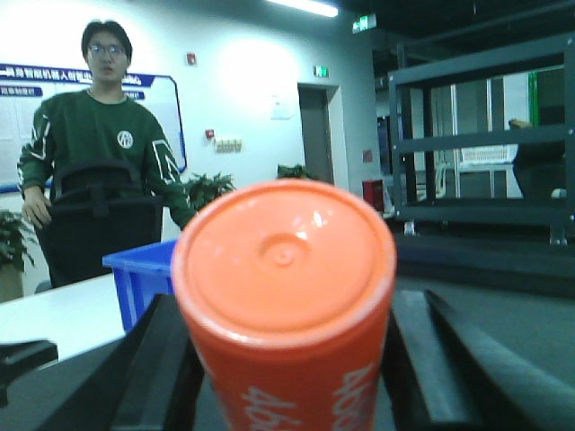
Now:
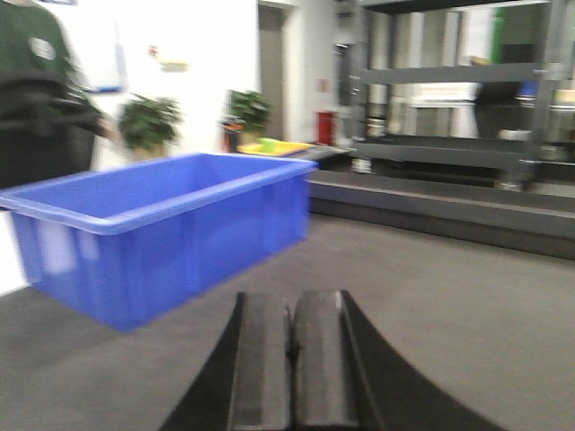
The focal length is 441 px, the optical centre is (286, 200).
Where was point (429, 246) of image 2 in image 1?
[474, 295]
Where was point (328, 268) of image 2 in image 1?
hidden
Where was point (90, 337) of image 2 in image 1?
hidden
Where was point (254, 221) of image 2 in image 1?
hidden
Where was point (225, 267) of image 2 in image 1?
hidden
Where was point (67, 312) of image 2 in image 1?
hidden
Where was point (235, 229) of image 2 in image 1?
hidden
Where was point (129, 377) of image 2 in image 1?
hidden
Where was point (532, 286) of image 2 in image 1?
[571, 326]
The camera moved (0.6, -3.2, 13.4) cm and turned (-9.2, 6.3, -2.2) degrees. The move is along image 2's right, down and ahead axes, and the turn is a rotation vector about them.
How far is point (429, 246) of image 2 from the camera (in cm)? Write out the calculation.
Same point in image 1: (474, 295)
Lens distortion: small
Corrected for the turn = (474, 295) rotated by (9.2, -6.3, 2.2) degrees = (413, 226)
Shift in y = 226 − 246 = -20 px
Pixels from centre = 226 − 200 = 26 px
Depth = (focal length × move down − pixels from centre × move ahead) ÷ shift = (441 × (-3.2) − 26 × 13.4) ÷ (-20) = (-1411.2 − 348.4) ÷ (-20) = -1759.6 ÷ (-20) = 88.0 cm
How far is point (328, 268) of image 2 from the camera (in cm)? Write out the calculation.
Same point in image 1: hidden, so can't triangulate
Depth by eye ≈ 81.9 cm
